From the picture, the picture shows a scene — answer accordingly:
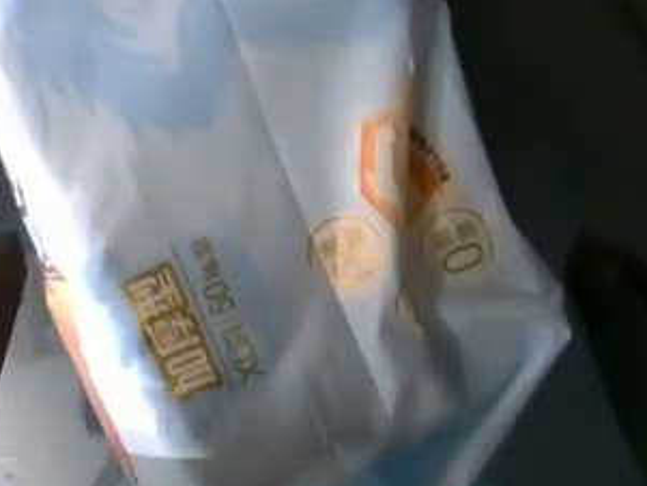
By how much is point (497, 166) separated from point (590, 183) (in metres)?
0.030

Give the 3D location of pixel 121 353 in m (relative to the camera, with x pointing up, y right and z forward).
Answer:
(-0.016, -0.030, 0.101)

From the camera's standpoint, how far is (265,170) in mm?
109

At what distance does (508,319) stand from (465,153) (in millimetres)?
27

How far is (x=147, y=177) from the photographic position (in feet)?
0.343

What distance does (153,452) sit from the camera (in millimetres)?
101

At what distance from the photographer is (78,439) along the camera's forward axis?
0.590 feet

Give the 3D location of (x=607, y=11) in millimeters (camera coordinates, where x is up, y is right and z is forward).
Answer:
(68, 81, 225)

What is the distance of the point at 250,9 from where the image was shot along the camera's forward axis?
111 mm

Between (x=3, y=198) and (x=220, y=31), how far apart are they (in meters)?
0.098

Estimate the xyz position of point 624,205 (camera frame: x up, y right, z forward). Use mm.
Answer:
(11, 89, 229)

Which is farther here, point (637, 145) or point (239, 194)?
point (637, 145)

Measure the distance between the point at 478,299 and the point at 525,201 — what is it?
0.112 m

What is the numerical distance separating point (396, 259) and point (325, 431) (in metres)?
0.028

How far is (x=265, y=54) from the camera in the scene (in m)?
0.111

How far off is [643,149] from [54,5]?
18.4 centimetres

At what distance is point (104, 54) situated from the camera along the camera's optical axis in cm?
10.5

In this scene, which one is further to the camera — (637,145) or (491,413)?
(637,145)

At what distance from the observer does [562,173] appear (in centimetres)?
22.4

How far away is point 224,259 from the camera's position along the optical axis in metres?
0.106

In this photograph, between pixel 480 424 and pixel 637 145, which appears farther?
pixel 637 145
